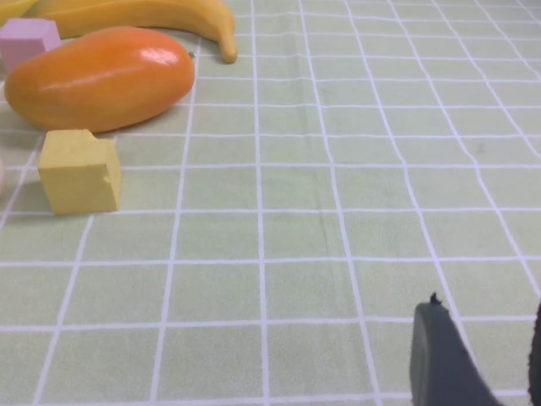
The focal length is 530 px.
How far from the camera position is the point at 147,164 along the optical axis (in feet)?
1.113

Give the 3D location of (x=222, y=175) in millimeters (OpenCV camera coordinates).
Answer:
(-30, -17, 332)

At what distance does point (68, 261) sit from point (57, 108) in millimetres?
109

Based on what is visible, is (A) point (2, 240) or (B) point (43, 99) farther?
(B) point (43, 99)

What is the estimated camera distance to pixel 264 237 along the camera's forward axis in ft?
0.959

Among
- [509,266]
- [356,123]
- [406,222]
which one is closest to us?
[509,266]

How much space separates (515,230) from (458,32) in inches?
10.23

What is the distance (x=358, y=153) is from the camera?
1.153 ft

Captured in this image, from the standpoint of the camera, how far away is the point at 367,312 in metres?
0.256

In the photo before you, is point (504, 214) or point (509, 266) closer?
point (509, 266)

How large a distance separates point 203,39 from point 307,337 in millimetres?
313

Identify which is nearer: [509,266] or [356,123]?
[509,266]

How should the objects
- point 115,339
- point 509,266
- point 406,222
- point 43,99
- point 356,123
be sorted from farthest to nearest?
point 356,123 → point 43,99 → point 406,222 → point 509,266 → point 115,339

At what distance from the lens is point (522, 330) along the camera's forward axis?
0.248 meters

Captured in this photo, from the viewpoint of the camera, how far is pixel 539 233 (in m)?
0.297

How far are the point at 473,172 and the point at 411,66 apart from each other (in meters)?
0.139

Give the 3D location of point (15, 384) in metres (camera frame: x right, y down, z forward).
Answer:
(-0.109, 0.078, 0.228)

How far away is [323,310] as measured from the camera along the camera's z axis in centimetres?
25.6

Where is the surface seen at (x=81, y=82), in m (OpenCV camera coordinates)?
(-0.117, -0.075, 0.334)

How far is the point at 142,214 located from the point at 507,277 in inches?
7.99

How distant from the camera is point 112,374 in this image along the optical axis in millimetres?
231

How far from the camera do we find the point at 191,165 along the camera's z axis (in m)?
0.340

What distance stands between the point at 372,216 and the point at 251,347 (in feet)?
0.364
